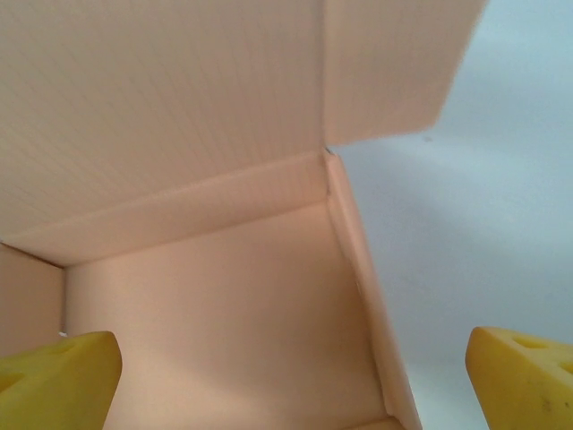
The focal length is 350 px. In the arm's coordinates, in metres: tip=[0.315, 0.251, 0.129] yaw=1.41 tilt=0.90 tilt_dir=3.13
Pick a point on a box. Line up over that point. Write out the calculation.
Box: at (224, 296)
Going straight down, the gripper lands at: (326, 360)
Gap right in the picture ≈ -0.060 m
Gap up in the picture ≈ 0.037 m
Picture right, in the arm's axes = (cos(yaw), sin(yaw)) = (cos(1.41), sin(1.41)) = (0.160, 0.987)
Picture up, in the arm's axes = (-sin(yaw), cos(yaw)) = (-0.987, 0.160)
Move = gap right * picture right + gap up * picture up = -0.060 * (0.160, 0.987) + 0.037 * (-0.987, 0.160) = (-0.046, -0.053) m
New position = tip + move = (0.315, 0.251) + (-0.046, -0.053) = (0.269, 0.198) m
Length of the move = sqrt((-0.046)^2 + (-0.053)^2) = 0.070 m
Lined up before moving (within 0.02 m)? 0.070 >= 0.02, so no
